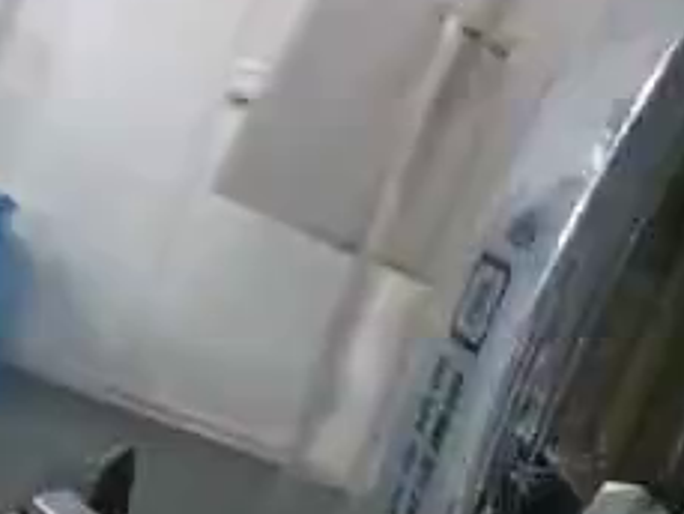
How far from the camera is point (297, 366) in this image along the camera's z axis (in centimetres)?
345.7

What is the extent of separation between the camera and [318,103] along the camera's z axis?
1468mm

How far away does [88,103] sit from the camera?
3279 mm

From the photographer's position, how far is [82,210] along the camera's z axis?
328.3 centimetres

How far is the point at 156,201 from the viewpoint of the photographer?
3.345 m

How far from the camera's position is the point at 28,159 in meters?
3.232

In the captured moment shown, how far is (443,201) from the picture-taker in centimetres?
158.8

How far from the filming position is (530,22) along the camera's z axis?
1.545 m

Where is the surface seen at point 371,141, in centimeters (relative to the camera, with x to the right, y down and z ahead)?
(4.4, -18.0, 152.4)

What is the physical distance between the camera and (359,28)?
4.733 ft
